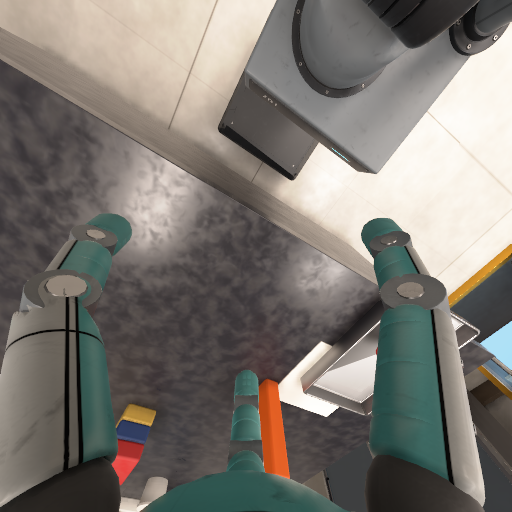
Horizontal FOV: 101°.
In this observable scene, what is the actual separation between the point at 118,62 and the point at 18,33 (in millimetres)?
456

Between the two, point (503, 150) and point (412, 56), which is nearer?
point (412, 56)

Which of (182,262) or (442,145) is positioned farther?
(442,145)

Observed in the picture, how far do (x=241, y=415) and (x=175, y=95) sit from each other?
1.452 metres

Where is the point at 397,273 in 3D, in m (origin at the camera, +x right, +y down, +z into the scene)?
(0.051, 0.006, 0.076)

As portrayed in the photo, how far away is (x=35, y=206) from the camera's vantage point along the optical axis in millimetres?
436

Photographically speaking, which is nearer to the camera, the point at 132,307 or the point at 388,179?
the point at 132,307

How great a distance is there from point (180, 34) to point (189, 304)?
4.322ft

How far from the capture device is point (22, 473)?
34mm

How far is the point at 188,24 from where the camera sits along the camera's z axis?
1.011 metres

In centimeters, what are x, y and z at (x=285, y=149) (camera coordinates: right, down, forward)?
(14.5, -52.3, 102.7)

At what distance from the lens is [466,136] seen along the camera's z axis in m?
1.256

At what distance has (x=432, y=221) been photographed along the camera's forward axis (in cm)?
148.0

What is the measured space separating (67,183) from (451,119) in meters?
1.830

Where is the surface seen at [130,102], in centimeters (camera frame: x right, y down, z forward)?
(-68.1, -83.3, 113.4)

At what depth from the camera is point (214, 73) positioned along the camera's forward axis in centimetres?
109.3

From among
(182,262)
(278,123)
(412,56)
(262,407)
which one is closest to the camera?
(412,56)

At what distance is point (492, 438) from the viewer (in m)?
1.408

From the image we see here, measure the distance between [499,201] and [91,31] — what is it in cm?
260.1

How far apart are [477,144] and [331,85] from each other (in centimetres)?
161.0

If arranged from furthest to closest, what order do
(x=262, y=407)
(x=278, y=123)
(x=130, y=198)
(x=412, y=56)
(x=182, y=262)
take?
(x=278, y=123) > (x=262, y=407) > (x=182, y=262) > (x=130, y=198) > (x=412, y=56)

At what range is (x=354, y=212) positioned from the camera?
4.706 feet

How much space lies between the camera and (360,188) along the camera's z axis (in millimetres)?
1367
